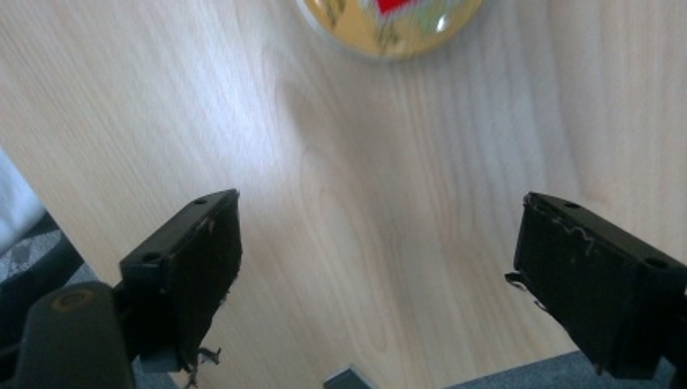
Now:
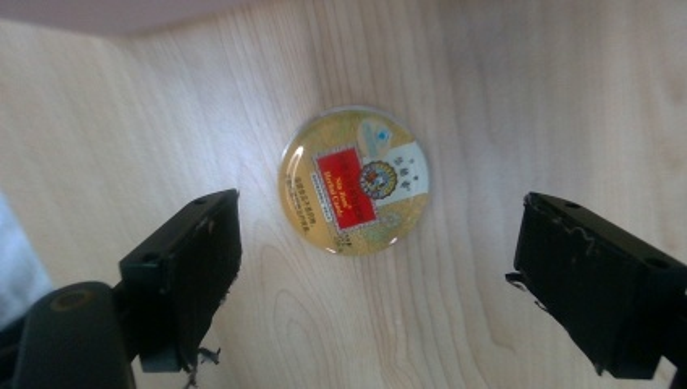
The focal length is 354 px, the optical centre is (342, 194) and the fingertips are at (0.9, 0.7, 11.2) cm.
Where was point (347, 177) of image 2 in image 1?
out of view
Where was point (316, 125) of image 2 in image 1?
out of view
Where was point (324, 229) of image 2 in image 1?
[359, 19]
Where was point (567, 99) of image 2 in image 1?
out of view
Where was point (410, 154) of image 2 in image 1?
out of view
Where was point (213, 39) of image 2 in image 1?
out of view
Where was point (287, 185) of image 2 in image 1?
out of view
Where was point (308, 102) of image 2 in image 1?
out of view
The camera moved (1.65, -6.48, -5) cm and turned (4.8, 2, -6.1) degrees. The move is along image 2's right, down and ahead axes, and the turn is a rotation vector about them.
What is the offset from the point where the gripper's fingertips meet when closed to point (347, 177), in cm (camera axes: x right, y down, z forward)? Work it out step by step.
Same point in image 1: out of view, so can't triangulate
Depth by eye ≈ 16.3 cm
Right of the camera = (x − centre x) × depth / focal length = (347 − 342) × 16.3 / 354 = 0.2 cm
Down from the camera = (y − centre y) × depth / focal length = (177 − 194) × 16.3 / 354 = -0.8 cm
From the fingertips = (right, down, depth) − fingertips = (0.2, -0.8, 16.3) − (0.9, 0.7, 11.2) = (-0.7, -1.5, 5.1) cm
Between the fingers? no
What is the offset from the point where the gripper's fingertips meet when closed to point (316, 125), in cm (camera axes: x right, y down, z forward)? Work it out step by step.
Same point in image 1: out of view, so can't triangulate
Depth by eye ≈ 15.9 cm
Right of the camera = (x − centre x) × depth / focal length = (316 − 342) × 15.9 / 354 = -1.2 cm
Down from the camera = (y − centre y) × depth / focal length = (125 − 194) × 15.9 / 354 = -3.1 cm
From the fingertips = (right, down, depth) − fingertips = (-1.2, -3.1, 15.9) − (0.9, 0.7, 11.2) = (-2.1, -3.8, 4.7) cm
Between the fingers? no
